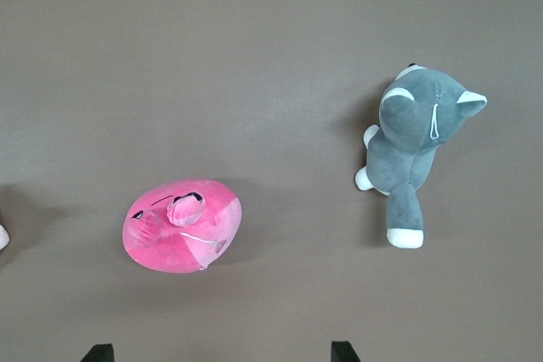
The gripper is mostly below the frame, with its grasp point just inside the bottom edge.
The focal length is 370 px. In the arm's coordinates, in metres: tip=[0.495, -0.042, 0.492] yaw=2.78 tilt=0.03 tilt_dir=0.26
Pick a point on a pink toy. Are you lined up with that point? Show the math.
Pink toy: pixel (181, 226)
Where the gripper would land: (245, 212)
Gap right in the image ≈ -0.080 m
Gap up in the image ≈ 0.005 m (measured in the arm's xy plane; from this camera angle, the point appears below the landing spot)
Image right, in the arm's axes = (cos(yaw), sin(yaw)) = (cos(2.78), sin(2.78)) = (-0.935, 0.354)
Image up, in the arm's axes = (-sin(yaw), cos(yaw)) = (-0.354, -0.935)
Move = gap right × image right + gap up × image up = -0.080 × (-0.935, 0.354) + 0.005 × (-0.354, -0.935) = (0.073, -0.033) m
Target = tip + move = (0.495, -0.042) + (0.073, -0.033) = (0.568, -0.075) m
Distance to move = √(0.073² + (-0.033)²) = 0.080 m
Lined up (within 0.02 m)? 0.080 ≥ 0.02, so no
